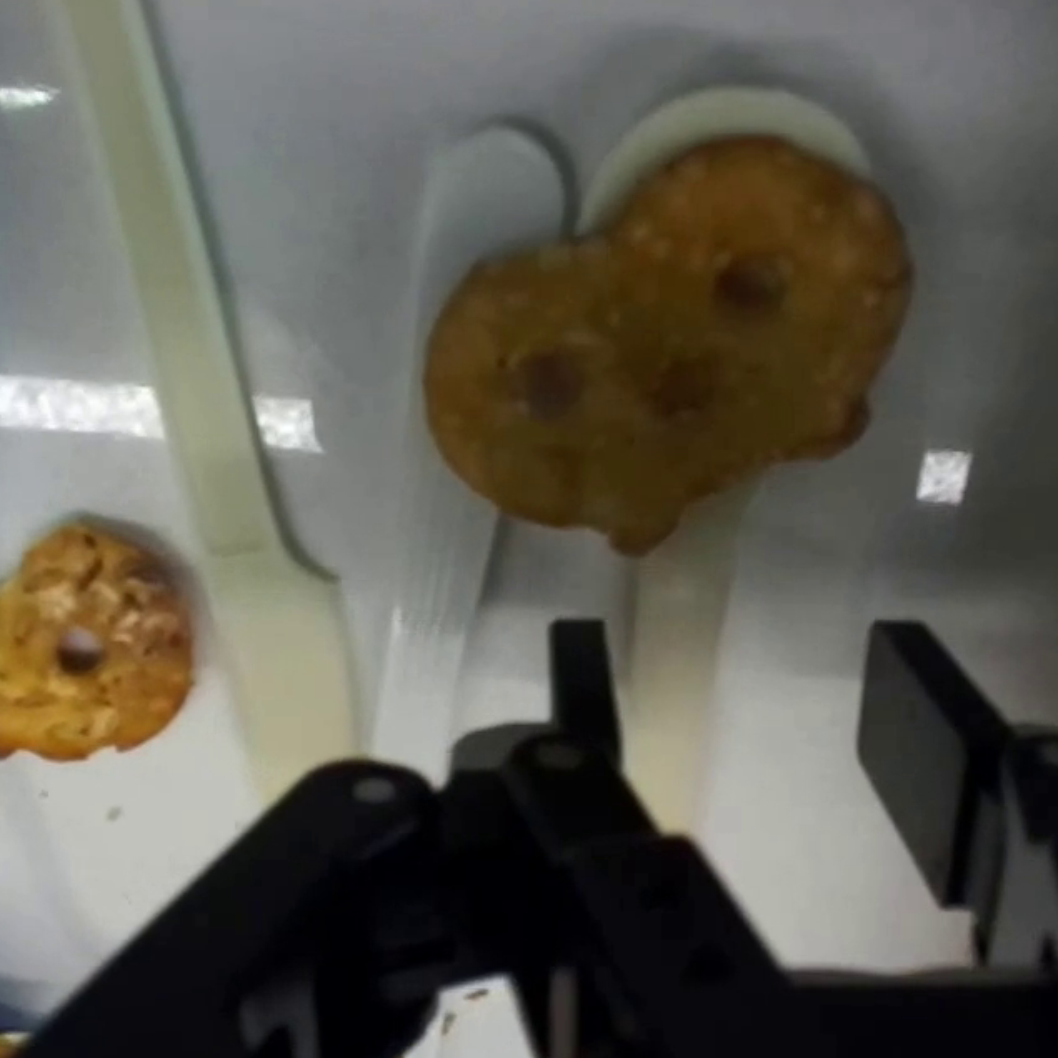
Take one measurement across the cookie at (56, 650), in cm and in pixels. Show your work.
Real size ~ 3.0 cm
Opposite edges: (7, 581), (127, 749)
Apparent size = sqrt((127 - 7)**2 + (749 - 581)**2) = 206 px
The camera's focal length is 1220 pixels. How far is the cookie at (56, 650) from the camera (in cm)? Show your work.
Distance = focal length * real size / apparent size = 1220 * 3.0 / 206 = 17.8 cm
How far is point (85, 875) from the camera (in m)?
0.195
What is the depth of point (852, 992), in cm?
9.5
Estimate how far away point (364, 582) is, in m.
0.173
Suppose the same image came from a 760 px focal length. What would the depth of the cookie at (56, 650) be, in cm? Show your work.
Distance = focal length * real size / apparent size = 760 * 3.0 / 206 = 11.1 cm
